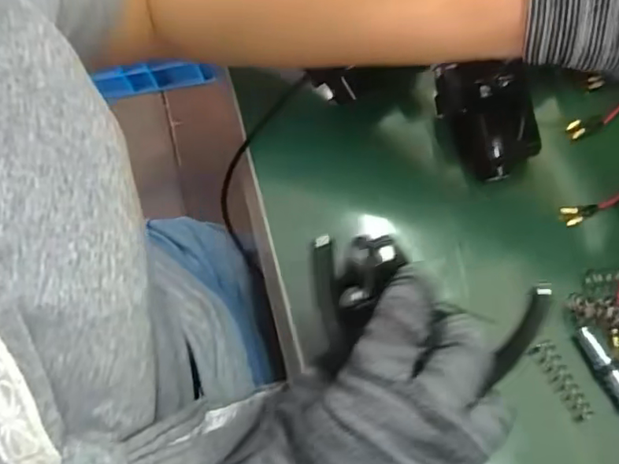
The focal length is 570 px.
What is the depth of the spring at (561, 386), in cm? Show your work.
Endpoints: (537, 343), (588, 419)
True size ~ 4.8 cm
Apparent size = sqrt((588 - 537)**2 + (419 - 343)**2) = 92 px
Distance from the camera = focal length * true size / apparent size = 570 * 4.8 / 92 = 29.7 cm
